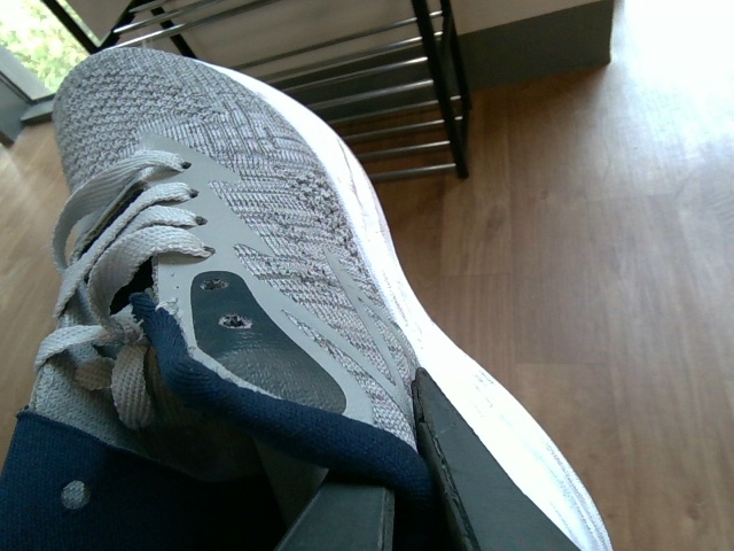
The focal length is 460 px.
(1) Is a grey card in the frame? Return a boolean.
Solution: false
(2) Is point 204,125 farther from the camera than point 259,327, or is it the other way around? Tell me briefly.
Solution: Point 204,125, by depth.
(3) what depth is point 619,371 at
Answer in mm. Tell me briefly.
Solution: Estimated at 545 mm.
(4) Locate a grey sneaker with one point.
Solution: 265,230
